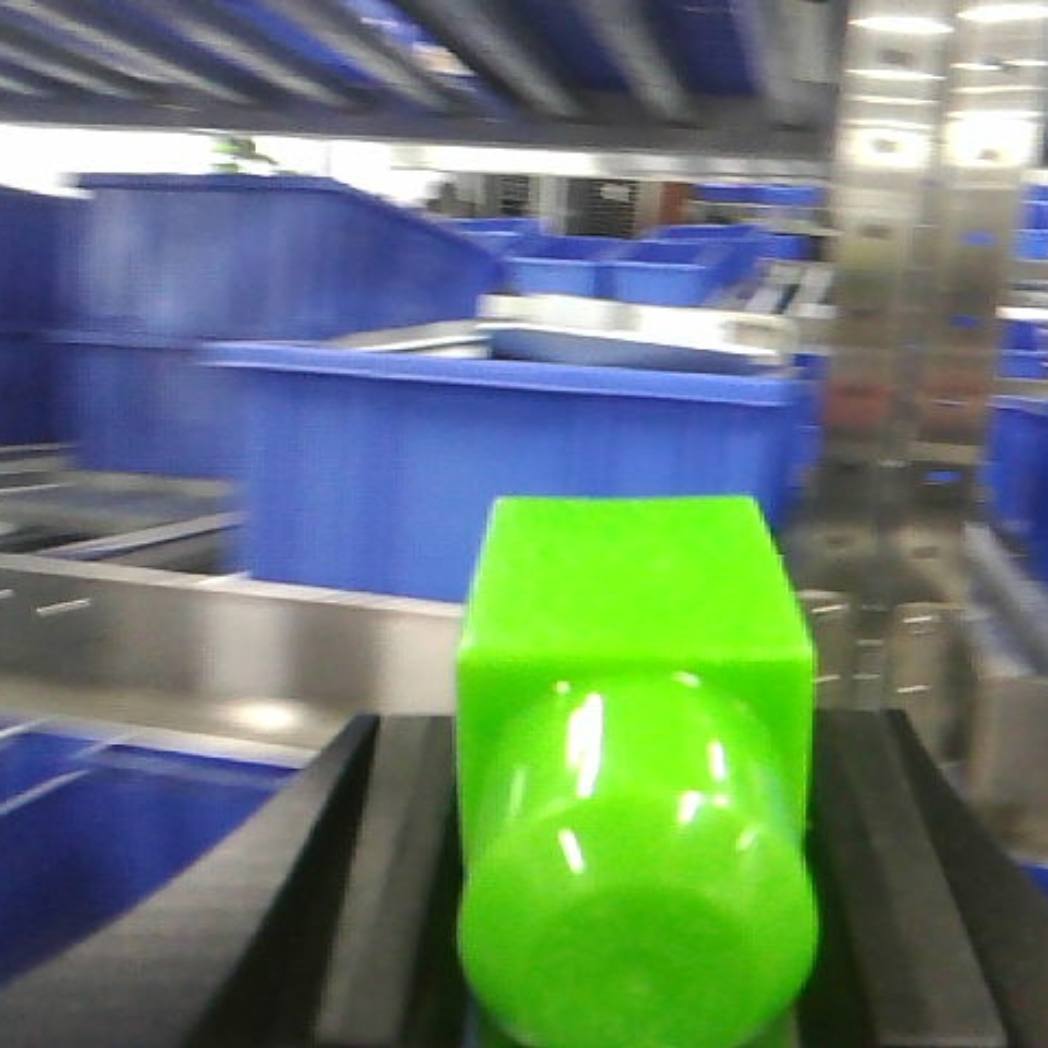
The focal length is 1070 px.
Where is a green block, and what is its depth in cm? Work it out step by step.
Pixel: (636, 634)
Opposite edges: (457, 774), (811, 771)
Size in the image = √((811 - 457)² + (774 - 771)²) = 354 px
Actual size ≈ 3.2 cm
Distance = focal length × actual size / size in the image = 1070 × 3.2 / 354 = 9.7 cm
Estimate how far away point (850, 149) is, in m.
0.661
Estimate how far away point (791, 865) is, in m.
0.086
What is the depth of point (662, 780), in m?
0.085
